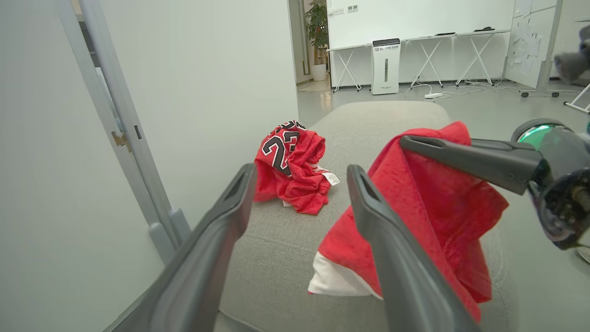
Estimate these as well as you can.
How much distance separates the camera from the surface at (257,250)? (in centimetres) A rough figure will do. About 38 centimetres.
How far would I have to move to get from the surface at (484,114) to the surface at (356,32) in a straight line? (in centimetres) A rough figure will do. About 222 centimetres.
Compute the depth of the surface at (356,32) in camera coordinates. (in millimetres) About 3479 millimetres.
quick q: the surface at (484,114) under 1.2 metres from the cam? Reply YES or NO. NO.
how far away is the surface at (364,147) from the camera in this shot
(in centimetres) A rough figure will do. About 58 centimetres.
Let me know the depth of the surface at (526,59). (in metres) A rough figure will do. About 2.49 metres.
